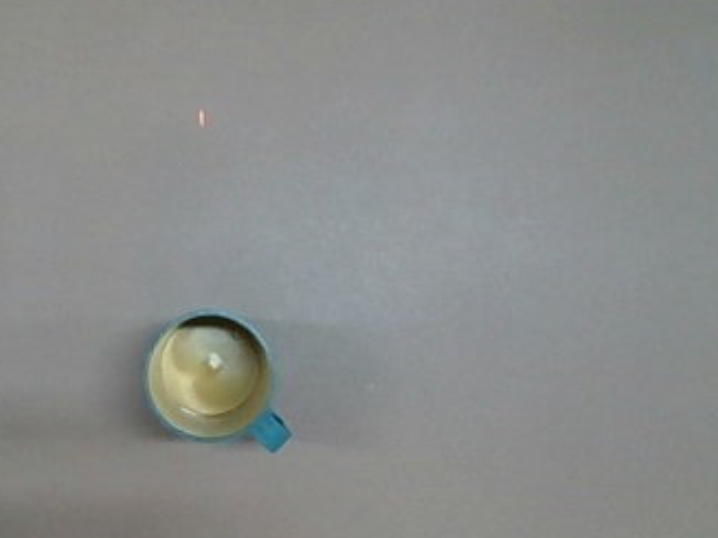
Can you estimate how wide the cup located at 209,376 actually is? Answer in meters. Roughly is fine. 0.09
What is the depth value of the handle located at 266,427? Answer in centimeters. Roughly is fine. 60
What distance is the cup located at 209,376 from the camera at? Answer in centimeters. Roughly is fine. 62
